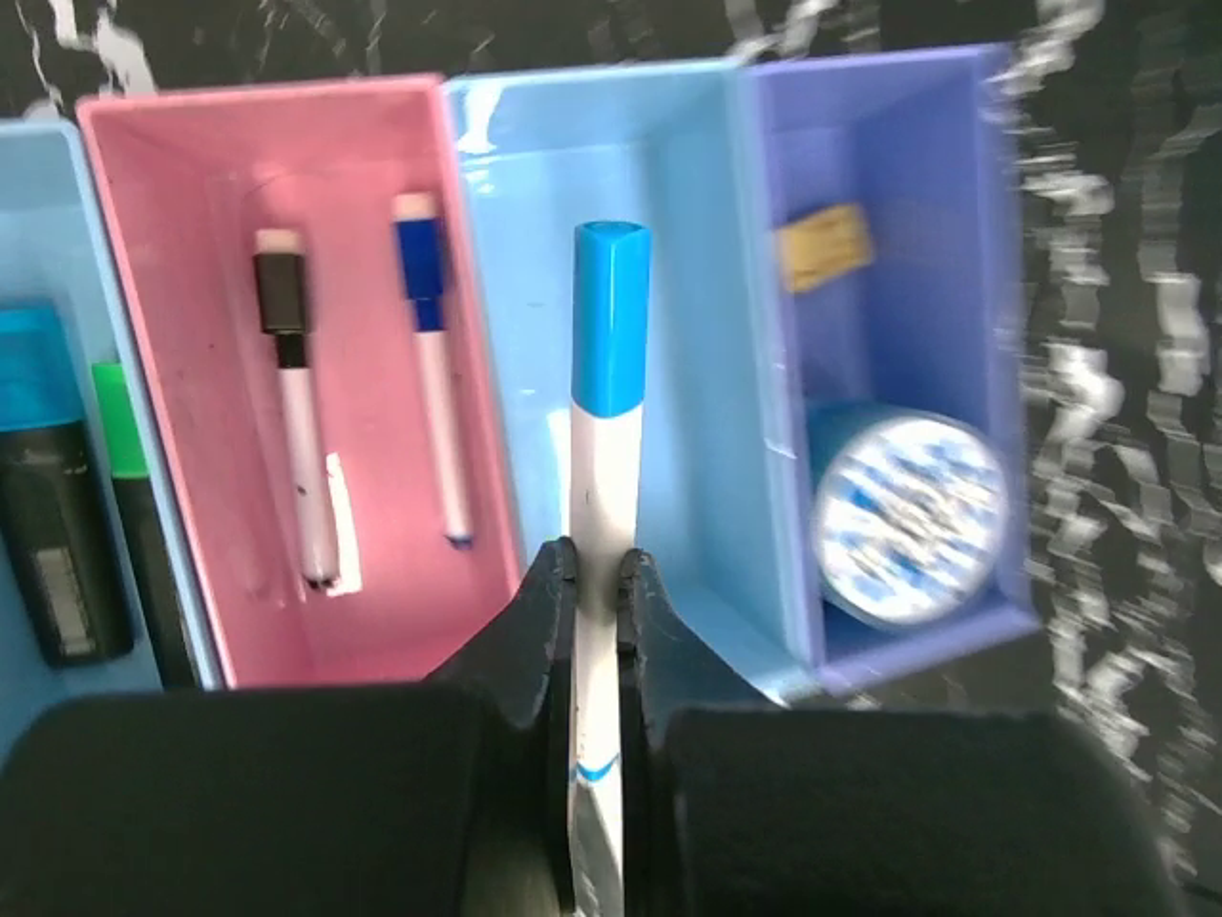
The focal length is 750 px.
Query: Suppose the round blue-white disc gets the label 'smaller item' and the blue cap near column 611, row 325 gets 'larger item'. Is that labeling mistaken?
A) no B) yes
Result: B) yes
Query: From the camera's view, which side of the blue cap near column 611, row 325 faces away from the round blue-white disc, left or right, so a sideways reach there won't hit the round blue-white disc?
A) left B) right
Result: A) left
Query: If a line-scan sensor read this frame column by column starting from the right edge, which would it capture first, the blue cap near column 611, row 325 or the round blue-white disc?
A) the blue cap B) the round blue-white disc
Result: B) the round blue-white disc
Query: If you could just squeeze the round blue-white disc through an opening, would the blue cap near column 611, row 325 make it through that same opening?
A) no B) yes
Result: B) yes
